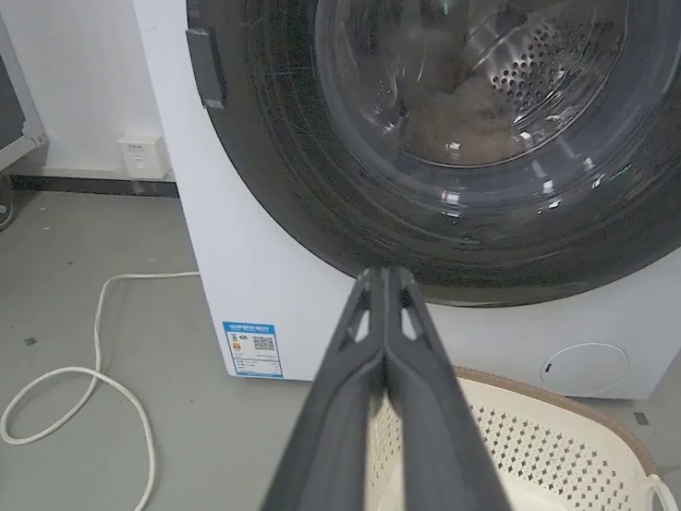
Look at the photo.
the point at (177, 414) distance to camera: 0.68 m.
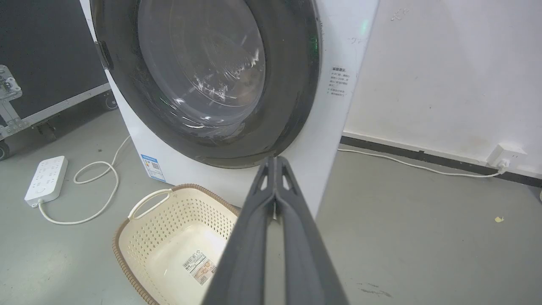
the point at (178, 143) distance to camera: 0.54 m.
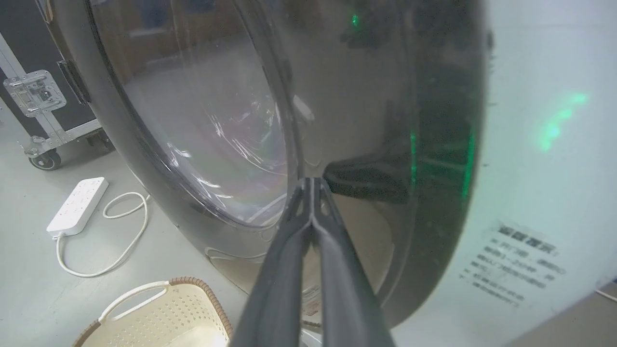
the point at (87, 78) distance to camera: 0.31 m.
